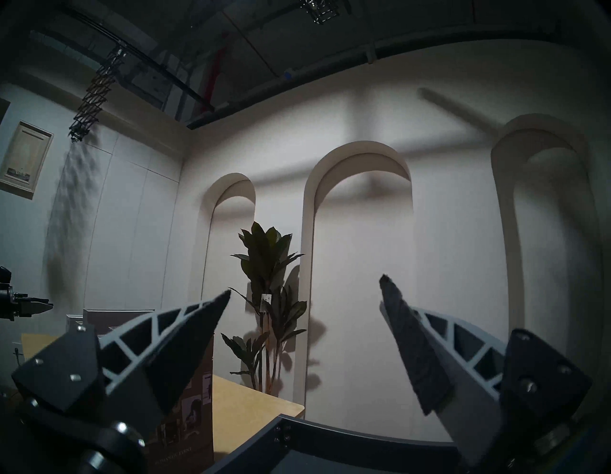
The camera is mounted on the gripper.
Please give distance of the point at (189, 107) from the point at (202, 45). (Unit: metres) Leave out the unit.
1.048

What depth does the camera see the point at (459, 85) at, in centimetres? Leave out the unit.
141.9

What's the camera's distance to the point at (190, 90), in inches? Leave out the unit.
81.8

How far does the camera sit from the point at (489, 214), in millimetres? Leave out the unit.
1206

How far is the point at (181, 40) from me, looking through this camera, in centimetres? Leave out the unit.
296.7

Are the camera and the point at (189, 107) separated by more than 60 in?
Yes

